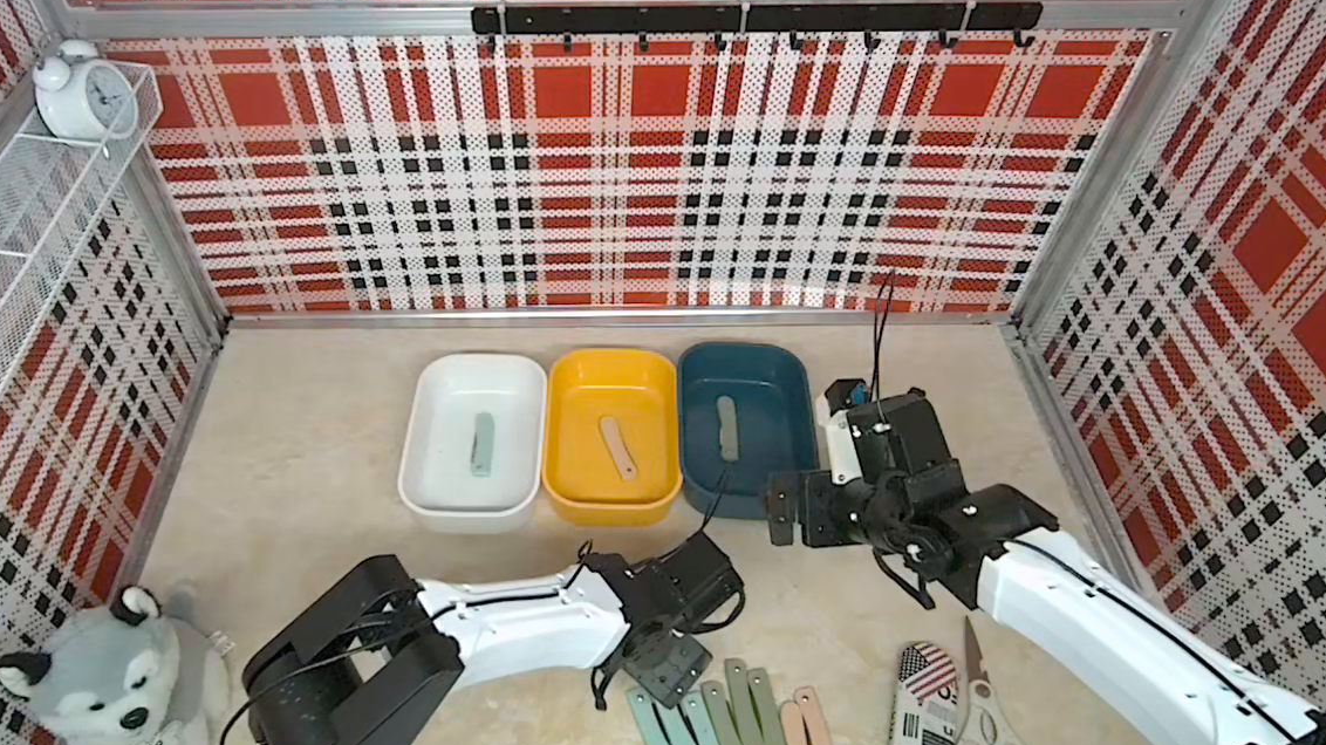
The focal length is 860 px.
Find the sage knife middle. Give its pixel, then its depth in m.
(742, 710), 0.871 m
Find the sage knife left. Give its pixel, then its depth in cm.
(722, 723), 86.2 cm
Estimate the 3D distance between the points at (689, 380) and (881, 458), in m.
0.46
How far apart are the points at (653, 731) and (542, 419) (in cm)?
37.6
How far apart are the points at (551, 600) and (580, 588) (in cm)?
4.0
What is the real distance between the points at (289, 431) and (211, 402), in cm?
13.4
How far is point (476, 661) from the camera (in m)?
0.51
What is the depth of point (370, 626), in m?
0.53
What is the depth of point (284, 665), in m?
0.50
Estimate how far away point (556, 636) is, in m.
0.59
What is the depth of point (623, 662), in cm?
65.9
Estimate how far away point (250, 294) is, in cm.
125.5
